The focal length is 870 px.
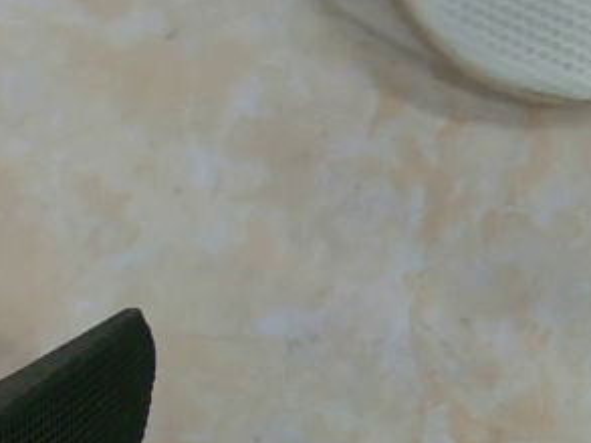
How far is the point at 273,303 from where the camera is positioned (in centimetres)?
34.0

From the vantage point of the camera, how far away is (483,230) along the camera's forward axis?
319mm

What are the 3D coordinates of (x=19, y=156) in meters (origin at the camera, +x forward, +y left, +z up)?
(0.377, 0.112, 0.027)

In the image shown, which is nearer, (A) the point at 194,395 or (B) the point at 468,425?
(B) the point at 468,425

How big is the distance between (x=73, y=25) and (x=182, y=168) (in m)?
0.079

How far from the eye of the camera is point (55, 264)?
368 mm

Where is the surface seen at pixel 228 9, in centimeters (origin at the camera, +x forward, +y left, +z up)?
(35.7, 2.6, 8.5)

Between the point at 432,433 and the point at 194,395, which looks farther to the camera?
the point at 194,395

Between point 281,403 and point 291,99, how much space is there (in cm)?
11.8

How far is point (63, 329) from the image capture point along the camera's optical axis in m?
0.364

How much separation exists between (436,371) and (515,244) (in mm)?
55

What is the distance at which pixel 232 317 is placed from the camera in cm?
34.4

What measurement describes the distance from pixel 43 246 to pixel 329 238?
12.0cm

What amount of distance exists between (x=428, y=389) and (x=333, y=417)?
1.49 inches

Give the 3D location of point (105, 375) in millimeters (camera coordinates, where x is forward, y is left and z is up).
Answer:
(130, 27, -22)

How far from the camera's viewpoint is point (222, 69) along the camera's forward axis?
0.355 meters

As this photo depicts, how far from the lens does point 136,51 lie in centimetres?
36.7

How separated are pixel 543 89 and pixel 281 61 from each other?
0.107 m

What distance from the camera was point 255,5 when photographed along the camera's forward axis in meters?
0.354

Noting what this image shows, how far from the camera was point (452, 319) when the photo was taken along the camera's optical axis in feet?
1.049
